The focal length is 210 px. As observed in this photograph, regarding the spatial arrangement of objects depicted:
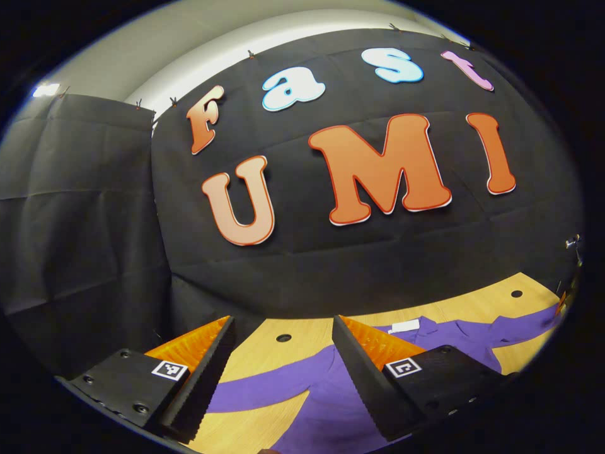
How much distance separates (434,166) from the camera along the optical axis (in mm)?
474

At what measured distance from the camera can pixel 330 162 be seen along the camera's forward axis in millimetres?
562

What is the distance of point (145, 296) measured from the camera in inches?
25.88

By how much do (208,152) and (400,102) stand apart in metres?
0.773

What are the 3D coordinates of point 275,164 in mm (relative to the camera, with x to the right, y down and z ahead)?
(-88, -234, 636)

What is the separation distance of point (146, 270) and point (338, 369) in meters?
0.903

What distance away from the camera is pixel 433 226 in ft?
1.730

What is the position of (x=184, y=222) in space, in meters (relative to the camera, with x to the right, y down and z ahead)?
(-0.545, -0.024, 0.820)

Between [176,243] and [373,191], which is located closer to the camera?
[373,191]

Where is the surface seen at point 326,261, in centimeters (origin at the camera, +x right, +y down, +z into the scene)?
(8.0, 12.9, 64.5)

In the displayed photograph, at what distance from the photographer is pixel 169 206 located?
84.3 cm

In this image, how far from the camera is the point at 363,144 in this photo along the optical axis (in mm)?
518

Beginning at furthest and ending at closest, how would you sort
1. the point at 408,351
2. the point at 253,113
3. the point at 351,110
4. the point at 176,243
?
the point at 176,243, the point at 253,113, the point at 351,110, the point at 408,351

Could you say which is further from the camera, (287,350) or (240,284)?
(240,284)

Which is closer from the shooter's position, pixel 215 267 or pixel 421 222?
pixel 421 222

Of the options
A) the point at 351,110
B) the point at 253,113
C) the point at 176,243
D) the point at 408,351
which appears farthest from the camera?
the point at 176,243

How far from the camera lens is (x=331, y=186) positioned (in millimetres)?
582

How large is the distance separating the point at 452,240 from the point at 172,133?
4.627 ft

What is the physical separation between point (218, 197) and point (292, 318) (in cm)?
63.8

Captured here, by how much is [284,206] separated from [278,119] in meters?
0.360

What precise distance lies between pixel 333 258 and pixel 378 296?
23.8 centimetres

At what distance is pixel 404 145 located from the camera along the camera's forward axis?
48.2 centimetres

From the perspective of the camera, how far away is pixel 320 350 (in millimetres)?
501
